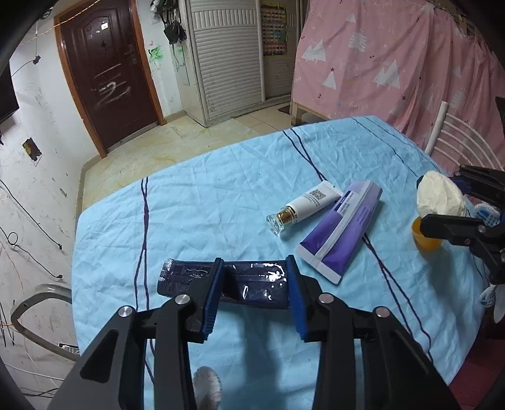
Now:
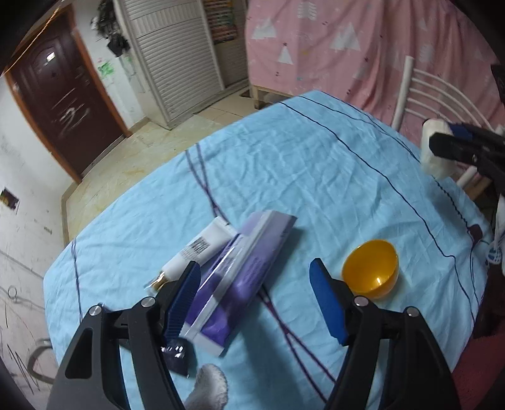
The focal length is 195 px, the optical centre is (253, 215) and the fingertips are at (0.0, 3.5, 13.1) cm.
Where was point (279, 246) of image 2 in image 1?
[375, 205]
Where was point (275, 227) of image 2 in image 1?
[373, 191]
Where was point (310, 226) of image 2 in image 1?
[386, 201]
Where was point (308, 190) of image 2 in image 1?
[382, 180]
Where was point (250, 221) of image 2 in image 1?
[356, 185]
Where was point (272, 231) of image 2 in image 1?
[372, 193]
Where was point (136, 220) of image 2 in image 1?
[240, 170]
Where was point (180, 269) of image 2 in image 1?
[305, 207]
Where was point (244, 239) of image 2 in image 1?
[355, 194]
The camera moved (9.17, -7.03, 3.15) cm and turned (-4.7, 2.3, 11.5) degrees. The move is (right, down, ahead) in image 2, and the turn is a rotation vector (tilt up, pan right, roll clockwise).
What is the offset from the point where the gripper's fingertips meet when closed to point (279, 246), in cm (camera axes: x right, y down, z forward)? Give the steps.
Match in image 1: (375, 205)
Lens distortion: too large to triangulate
Depth by eye ≈ 13.8 cm
Right of the camera = (x - centre x) × depth / focal length = (279 - 253) × 13.8 / 195 = 1.8 cm
Down from the camera = (y - centre y) × depth / focal length = (246 - 215) × 13.8 / 195 = 2.2 cm
From the fingertips = (right, down, depth) - fingertips = (1.8, 2.2, 13.8) - (0.0, 3.5, 13.1) = (1.8, -1.3, 0.7) cm
Would closing now pinch that exact spot? maybe
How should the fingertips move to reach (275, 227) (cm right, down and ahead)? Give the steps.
Match in image 1: (373, 191)
Lens distortion: too large to triangulate
Depth by eye ≈ 14.0 cm
Right of the camera = (x - centre x) × depth / focal length = (275 - 253) × 14.0 / 195 = 1.6 cm
Down from the camera = (y - centre y) × depth / focal length = (227 - 215) × 14.0 / 195 = 0.9 cm
From the fingertips = (right, down, depth) - fingertips = (1.6, 0.9, 14.0) - (0.0, 3.5, 13.1) = (1.6, -2.6, 0.9) cm
Would closing now pinch that exact spot? no
